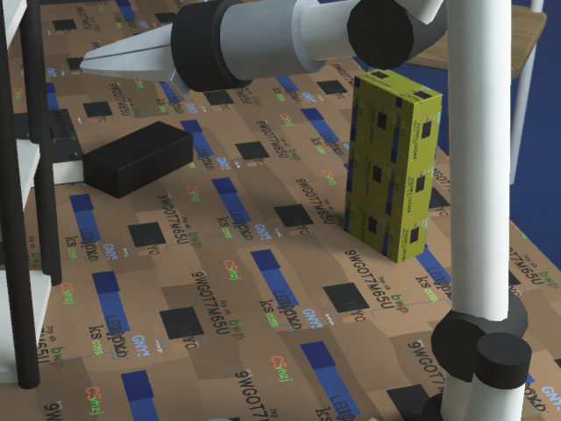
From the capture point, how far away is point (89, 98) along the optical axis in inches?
56.04

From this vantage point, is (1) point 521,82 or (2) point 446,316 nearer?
(2) point 446,316

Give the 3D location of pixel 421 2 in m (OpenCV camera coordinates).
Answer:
(0.096, -0.142, 0.721)

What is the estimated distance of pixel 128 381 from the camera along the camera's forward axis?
912mm

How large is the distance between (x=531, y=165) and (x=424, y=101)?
187.9 centimetres

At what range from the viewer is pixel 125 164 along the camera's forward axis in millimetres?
1181

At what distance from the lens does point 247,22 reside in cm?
79.7

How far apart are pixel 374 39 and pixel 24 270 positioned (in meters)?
0.333

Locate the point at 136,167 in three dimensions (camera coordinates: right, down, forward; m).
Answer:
(-0.163, -0.048, 1.193)

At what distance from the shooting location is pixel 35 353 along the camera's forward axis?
2.907 feet

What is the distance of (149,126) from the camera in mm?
1268

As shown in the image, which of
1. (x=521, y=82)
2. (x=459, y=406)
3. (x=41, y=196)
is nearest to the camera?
(x=459, y=406)

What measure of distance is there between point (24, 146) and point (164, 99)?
1.617 ft

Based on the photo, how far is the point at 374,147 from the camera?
3.488 ft

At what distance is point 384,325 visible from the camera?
995 millimetres

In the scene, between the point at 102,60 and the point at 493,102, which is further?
the point at 102,60

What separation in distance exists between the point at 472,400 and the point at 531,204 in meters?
2.088
